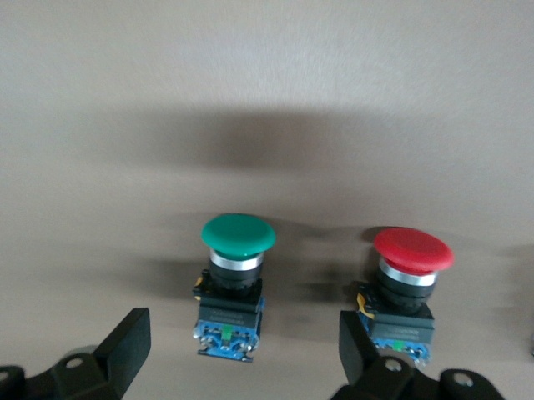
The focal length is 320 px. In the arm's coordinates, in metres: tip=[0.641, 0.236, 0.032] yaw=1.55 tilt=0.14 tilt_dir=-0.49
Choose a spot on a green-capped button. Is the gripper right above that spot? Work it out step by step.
Green-capped button: pixel (238, 237)
Where the gripper would land: (250, 307)
Gap right in the picture ≈ -0.006 m
Gap up in the picture ≈ 0.040 m
Picture right, in the arm's axes = (cos(yaw), sin(yaw)) = (cos(1.55), sin(1.55)) = (0.021, 1.000)
Picture up, in the arm's axes = (-sin(yaw), cos(yaw)) = (-1.000, 0.021)
Move = gap right · picture right + gap up · picture up = -0.006 · (0.021, 1.000) + 0.040 · (-1.000, 0.021) = (-0.040, -0.005) m
New position = tip + move = (0.641, 0.236) + (-0.040, -0.005) = (0.601, 0.231) m
Length of the move = √((-0.040)² + (-0.005)²) = 0.040 m
Lined up (within 0.02 m)? 0.040 ≥ 0.02, so no
